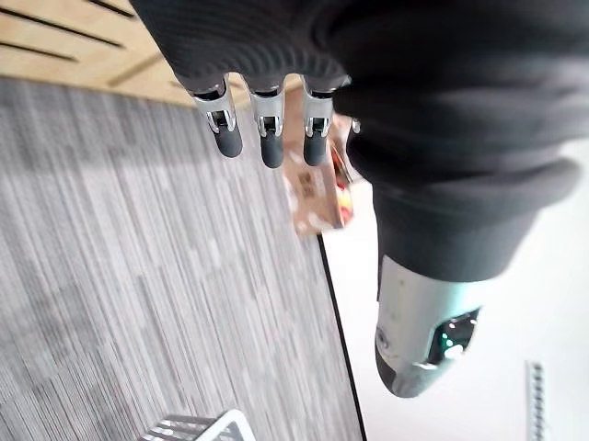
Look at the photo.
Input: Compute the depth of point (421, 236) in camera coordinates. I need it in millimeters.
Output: 72mm
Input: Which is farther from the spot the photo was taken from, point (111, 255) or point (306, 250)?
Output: point (306, 250)
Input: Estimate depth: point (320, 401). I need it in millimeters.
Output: 1582mm
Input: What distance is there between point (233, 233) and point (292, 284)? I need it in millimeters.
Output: 499mm
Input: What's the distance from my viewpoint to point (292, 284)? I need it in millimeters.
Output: 1447mm
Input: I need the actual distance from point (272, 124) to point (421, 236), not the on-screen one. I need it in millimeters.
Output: 114mm
